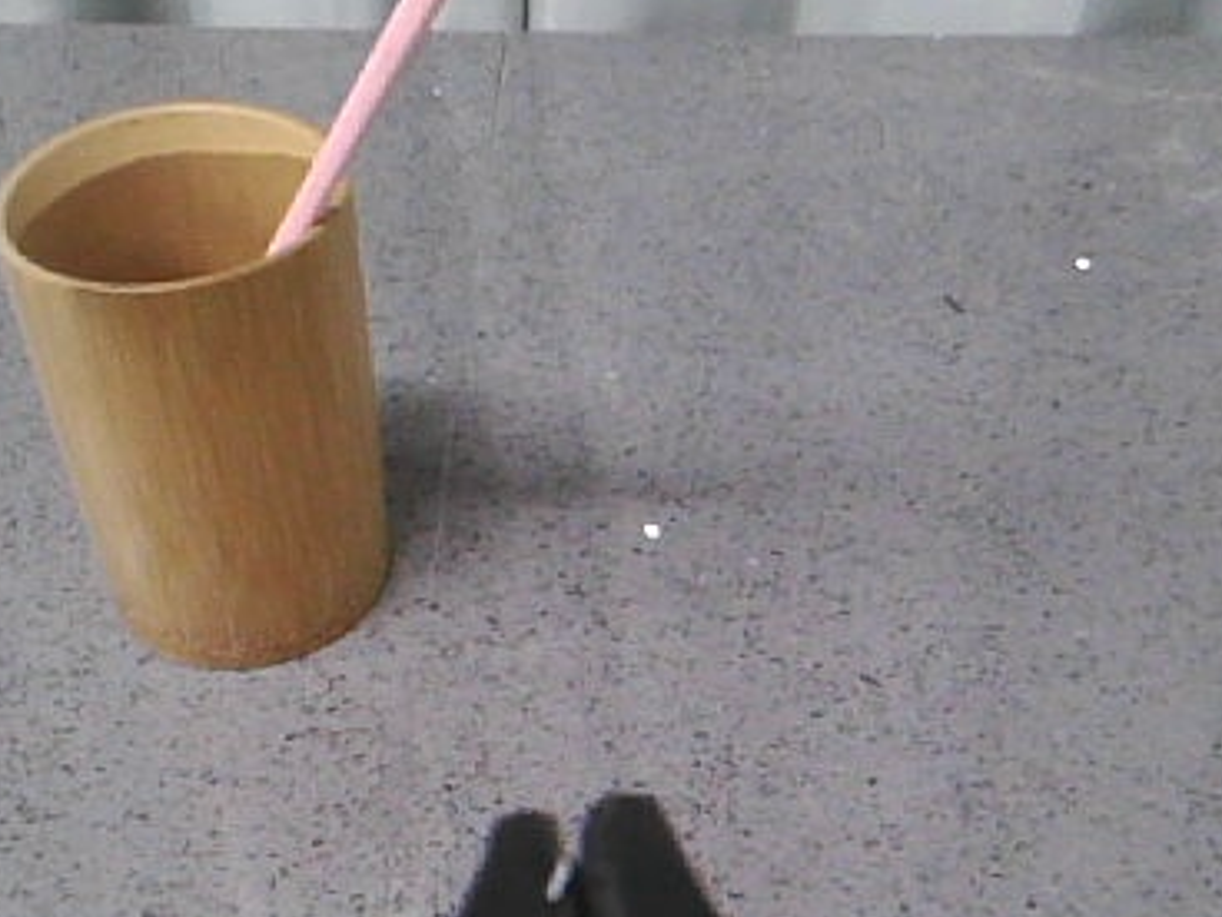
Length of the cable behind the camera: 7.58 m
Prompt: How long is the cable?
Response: 7.58 m

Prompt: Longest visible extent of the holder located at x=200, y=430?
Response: Taking its longest dimension, the holder located at x=200, y=430 measures about 145 mm.

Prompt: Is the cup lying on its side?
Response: No, the cup is standing upright.

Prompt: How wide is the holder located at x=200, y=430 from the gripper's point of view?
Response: The holder located at x=200, y=430 has a width of 77 mm.

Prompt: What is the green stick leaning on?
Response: The stick is pink; it leans on the cup's rim.

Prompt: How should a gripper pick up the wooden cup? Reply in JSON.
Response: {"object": "wooden cup", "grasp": "pinch the rim wall, away from the stick", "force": "gentle", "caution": "keep upright so the stick stays in"}

